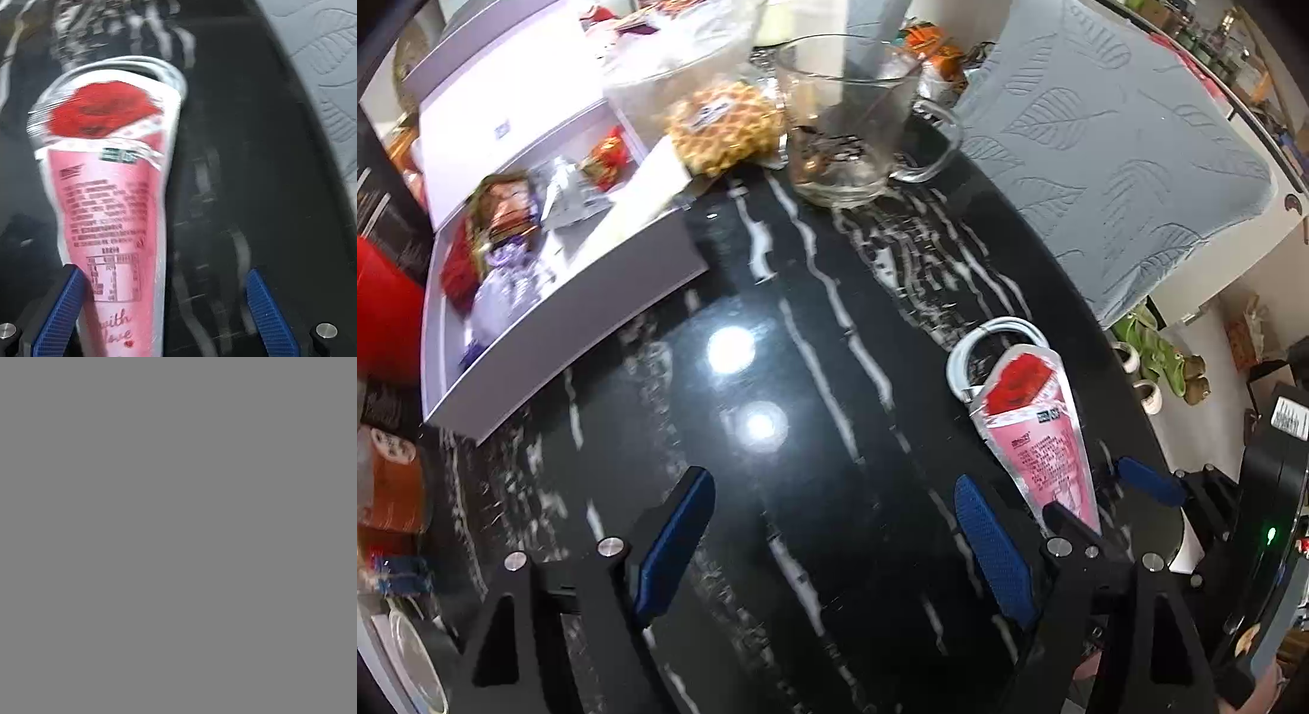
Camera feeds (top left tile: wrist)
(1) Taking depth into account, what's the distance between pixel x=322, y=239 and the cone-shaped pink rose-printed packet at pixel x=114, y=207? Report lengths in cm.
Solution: 10.1 cm
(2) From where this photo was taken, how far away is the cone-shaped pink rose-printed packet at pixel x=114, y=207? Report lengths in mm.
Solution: 125 mm
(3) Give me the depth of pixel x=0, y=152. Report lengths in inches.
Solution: 5.9 in
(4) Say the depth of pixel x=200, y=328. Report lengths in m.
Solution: 0.119 m
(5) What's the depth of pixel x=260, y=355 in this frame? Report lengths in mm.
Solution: 115 mm
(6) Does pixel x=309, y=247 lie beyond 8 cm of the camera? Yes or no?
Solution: Yes
